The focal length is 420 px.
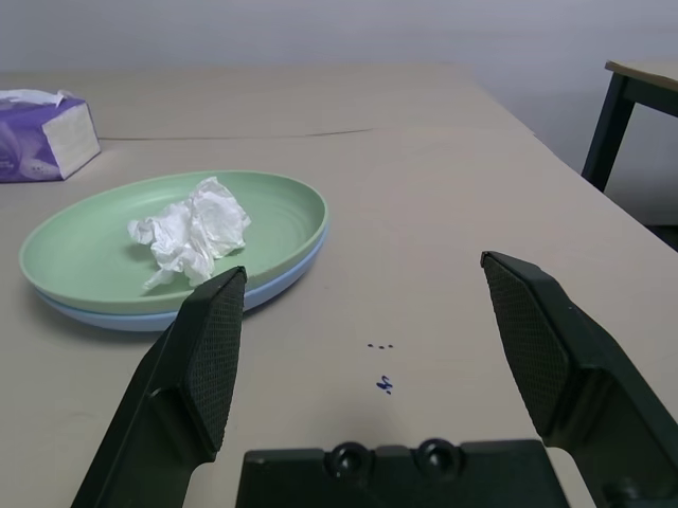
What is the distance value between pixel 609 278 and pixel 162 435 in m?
0.313

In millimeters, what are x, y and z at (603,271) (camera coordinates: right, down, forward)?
(196, 12, 302)

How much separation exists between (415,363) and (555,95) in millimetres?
1189

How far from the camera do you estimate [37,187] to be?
42.4 centimetres

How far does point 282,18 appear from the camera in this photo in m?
1.026

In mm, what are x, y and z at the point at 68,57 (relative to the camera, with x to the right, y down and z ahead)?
(-687, -511, 1062)

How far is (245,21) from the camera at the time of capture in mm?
1027

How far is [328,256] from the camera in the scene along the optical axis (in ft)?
1.069

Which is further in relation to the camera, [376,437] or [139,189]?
[139,189]

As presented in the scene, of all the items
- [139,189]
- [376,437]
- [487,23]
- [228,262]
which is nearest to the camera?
[376,437]

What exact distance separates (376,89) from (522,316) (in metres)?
0.791

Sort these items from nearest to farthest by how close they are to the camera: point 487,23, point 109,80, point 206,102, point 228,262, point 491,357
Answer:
point 491,357 < point 228,262 < point 206,102 < point 109,80 < point 487,23

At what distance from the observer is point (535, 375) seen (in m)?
0.096

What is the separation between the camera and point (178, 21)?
102.6 centimetres

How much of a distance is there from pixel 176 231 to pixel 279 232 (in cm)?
7.5

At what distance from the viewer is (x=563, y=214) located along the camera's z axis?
38.2 cm

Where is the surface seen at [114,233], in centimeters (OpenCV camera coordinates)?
(-17.4, -1.8, 32.8)

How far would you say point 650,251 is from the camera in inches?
13.04

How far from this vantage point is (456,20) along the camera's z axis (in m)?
1.046

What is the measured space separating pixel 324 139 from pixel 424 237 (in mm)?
270

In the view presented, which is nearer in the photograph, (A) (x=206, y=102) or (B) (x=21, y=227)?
(B) (x=21, y=227)

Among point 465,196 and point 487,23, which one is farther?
point 487,23

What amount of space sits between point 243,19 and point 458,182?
84.8cm
